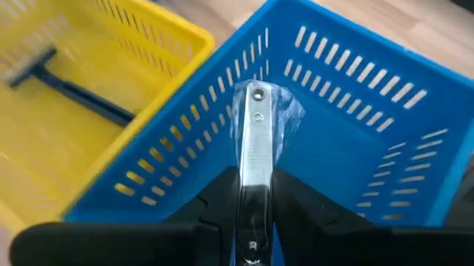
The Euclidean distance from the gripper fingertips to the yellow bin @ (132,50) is 13 cm.
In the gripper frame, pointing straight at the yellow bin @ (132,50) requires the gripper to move up.
